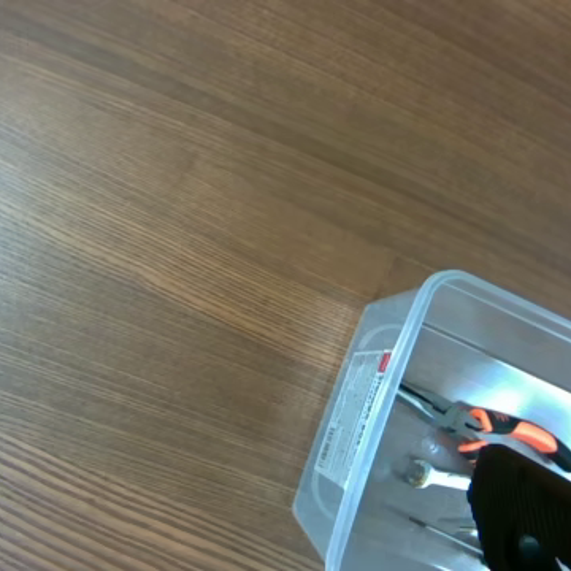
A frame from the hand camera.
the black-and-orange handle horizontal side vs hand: right
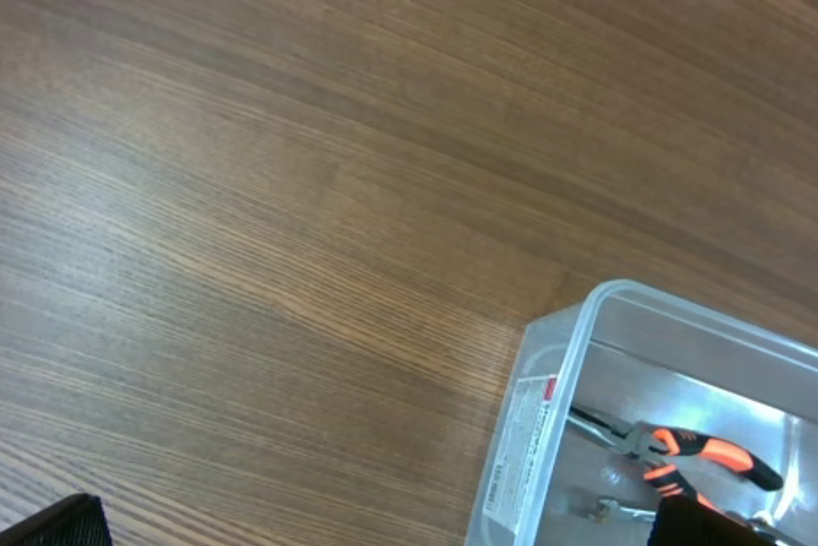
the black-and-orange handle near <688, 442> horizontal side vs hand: right
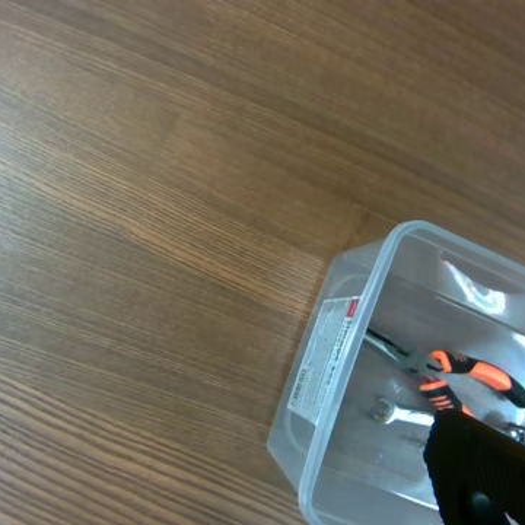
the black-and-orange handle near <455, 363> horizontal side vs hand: right
